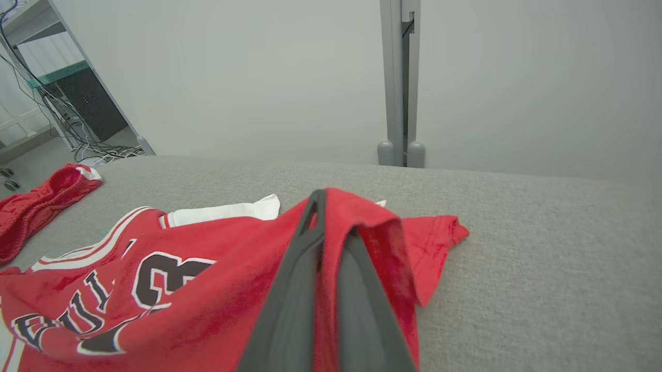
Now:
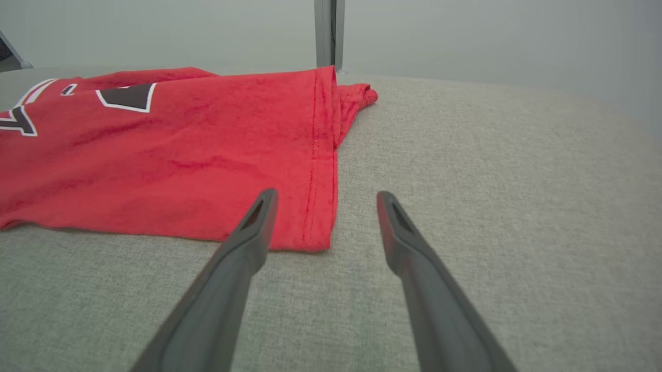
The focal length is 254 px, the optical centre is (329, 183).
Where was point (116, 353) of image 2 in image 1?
out of view
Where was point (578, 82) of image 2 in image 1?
out of view
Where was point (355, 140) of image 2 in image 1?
[442, 313]
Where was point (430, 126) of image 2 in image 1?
[549, 289]
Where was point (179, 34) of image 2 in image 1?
[259, 114]
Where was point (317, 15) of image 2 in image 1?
[389, 91]
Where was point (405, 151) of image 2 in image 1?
[516, 344]
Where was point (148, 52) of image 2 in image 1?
[234, 129]
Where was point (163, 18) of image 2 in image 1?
[246, 102]
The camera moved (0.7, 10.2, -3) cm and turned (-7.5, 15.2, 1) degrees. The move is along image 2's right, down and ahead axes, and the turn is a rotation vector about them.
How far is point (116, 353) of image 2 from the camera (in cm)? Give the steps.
In image 1: out of view, so can't triangulate
Depth ≈ 12.0 cm
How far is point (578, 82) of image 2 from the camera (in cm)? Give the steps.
In image 1: out of view, so can't triangulate
Depth ≈ 53.8 cm
